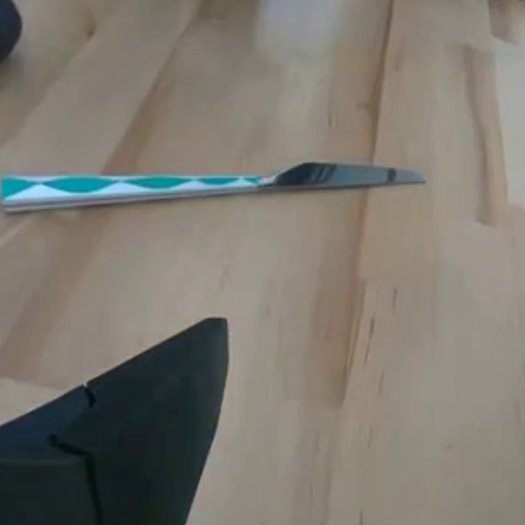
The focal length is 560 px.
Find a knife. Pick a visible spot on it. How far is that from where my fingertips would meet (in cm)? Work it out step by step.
Where the fingertips would meet: pixel (393, 341), depth: about 10.9 cm
Knife: pixel (67, 190), depth: about 25.5 cm
Ahead = object depth - fingertip depth = 25.5 - 10.9 = 14.6 cm
Right of the fingertips: about -13.6 cm
Down from the fingertips: about -4.4 cm
Distance = sqrt(ahead^2 + right^2 + down^2) = sqrt(14.6^2 + (-13.6)^2 + (-4.4)^2) = 20.4 cm
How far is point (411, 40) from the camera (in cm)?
44.0
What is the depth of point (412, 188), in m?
0.34
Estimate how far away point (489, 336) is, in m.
0.29
